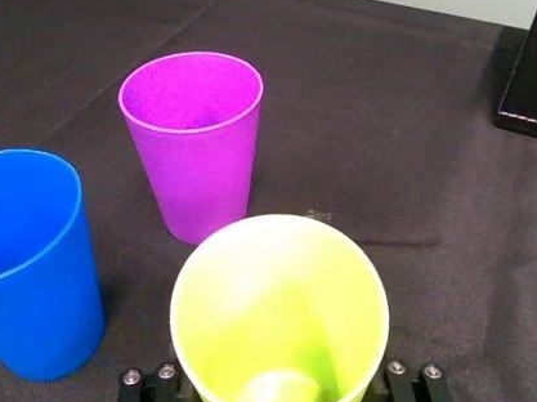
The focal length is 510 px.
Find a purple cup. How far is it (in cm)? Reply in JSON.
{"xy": [189, 106], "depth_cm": 26.8}
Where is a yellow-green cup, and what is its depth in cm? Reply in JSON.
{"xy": [281, 306], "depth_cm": 17.6}
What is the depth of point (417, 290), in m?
0.239
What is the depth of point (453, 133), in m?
0.325
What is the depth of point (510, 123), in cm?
32.1
